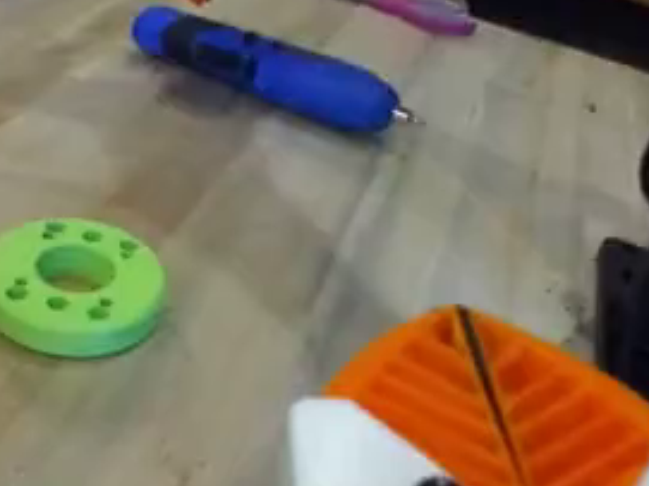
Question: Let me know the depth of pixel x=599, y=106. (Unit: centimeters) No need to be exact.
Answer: 83

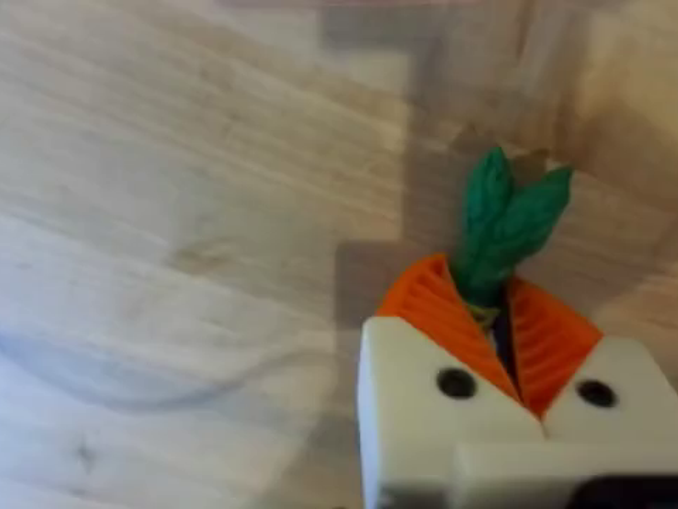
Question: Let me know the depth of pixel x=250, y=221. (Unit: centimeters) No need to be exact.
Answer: 19

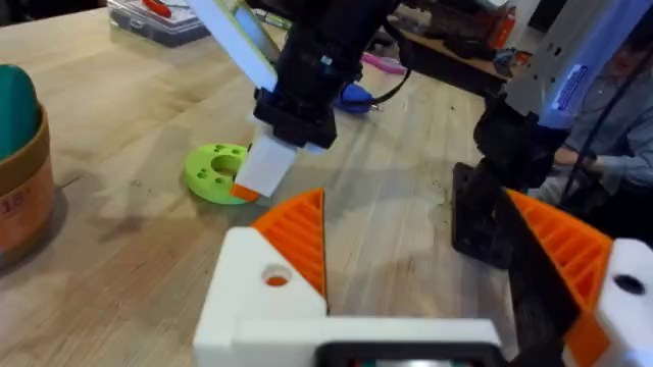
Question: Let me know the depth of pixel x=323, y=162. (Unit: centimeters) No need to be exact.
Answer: 50

